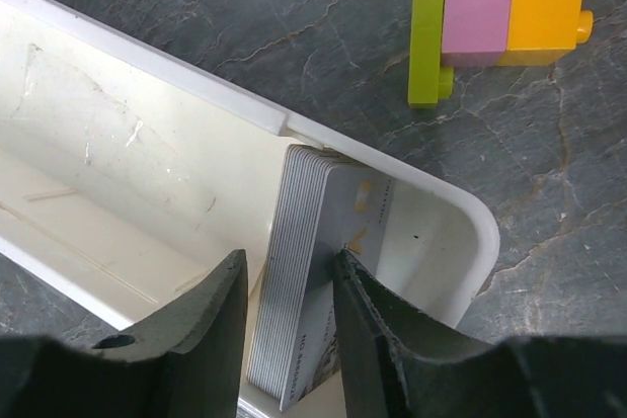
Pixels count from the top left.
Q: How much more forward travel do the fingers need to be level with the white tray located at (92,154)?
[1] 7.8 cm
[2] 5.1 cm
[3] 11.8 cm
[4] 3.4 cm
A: [1] 7.8 cm
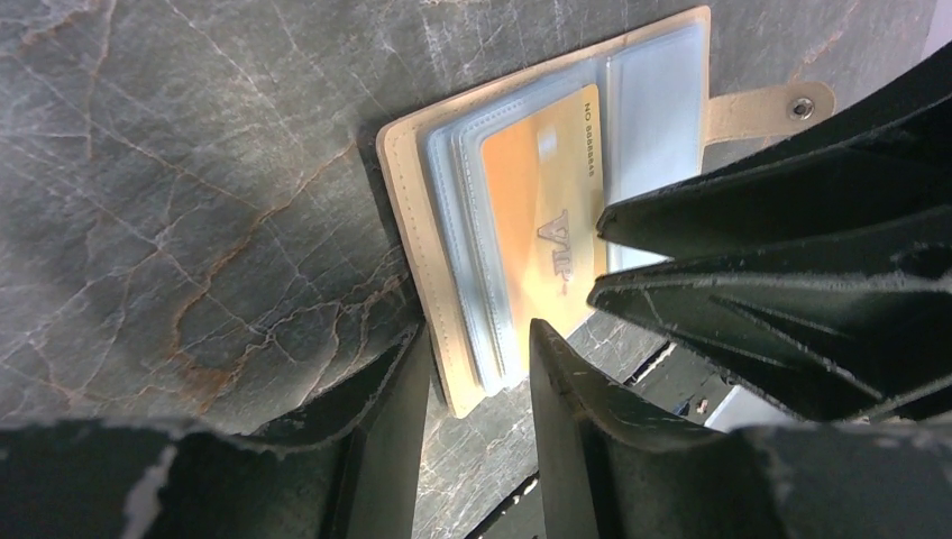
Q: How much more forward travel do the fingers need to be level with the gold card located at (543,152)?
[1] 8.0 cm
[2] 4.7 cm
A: [2] 4.7 cm
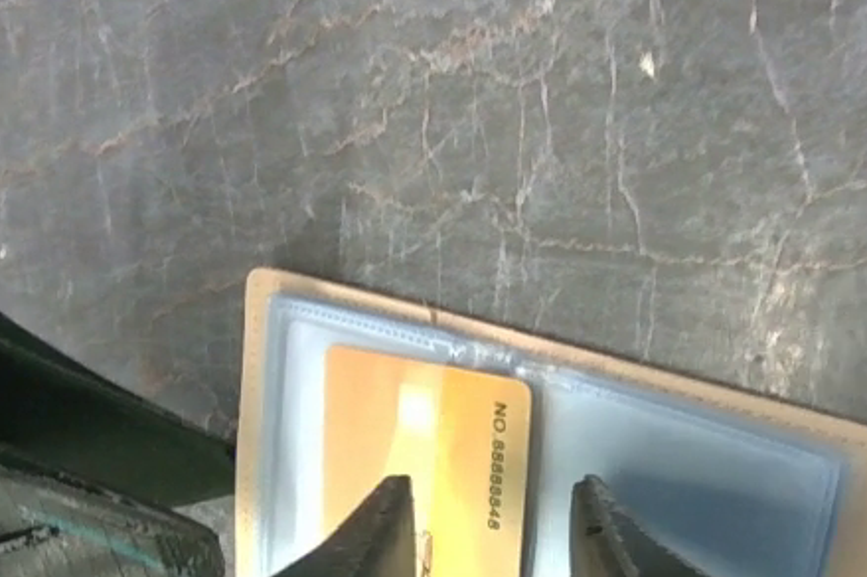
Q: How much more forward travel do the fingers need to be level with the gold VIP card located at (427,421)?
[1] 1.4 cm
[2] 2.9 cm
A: [2] 2.9 cm
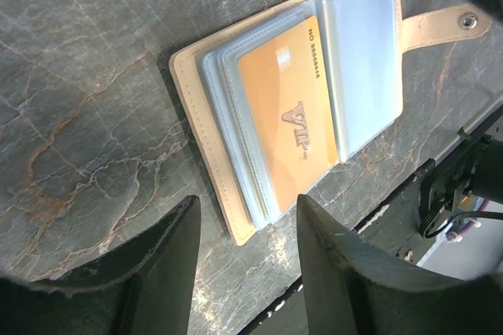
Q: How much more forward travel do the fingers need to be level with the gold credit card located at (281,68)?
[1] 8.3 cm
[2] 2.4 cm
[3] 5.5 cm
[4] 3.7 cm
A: [3] 5.5 cm
